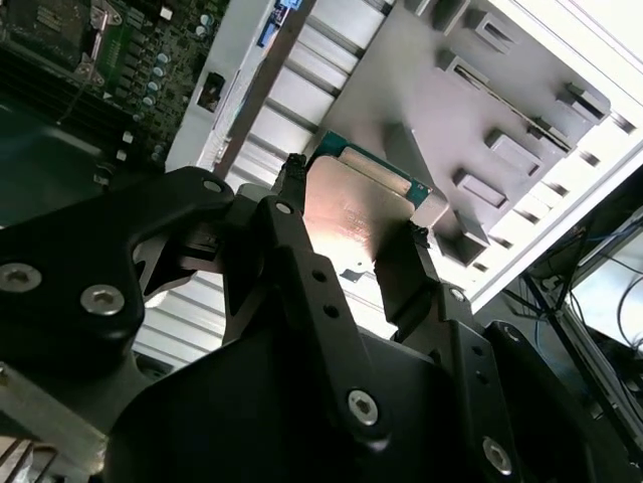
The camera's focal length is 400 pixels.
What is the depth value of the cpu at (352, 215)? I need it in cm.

~14.7cm

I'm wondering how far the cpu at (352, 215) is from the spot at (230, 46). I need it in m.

~0.111m

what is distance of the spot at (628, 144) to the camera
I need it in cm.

~38.5cm

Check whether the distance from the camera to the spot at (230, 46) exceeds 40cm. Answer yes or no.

no

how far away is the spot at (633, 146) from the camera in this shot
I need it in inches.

~15.2in

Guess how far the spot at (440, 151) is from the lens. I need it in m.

~0.389m

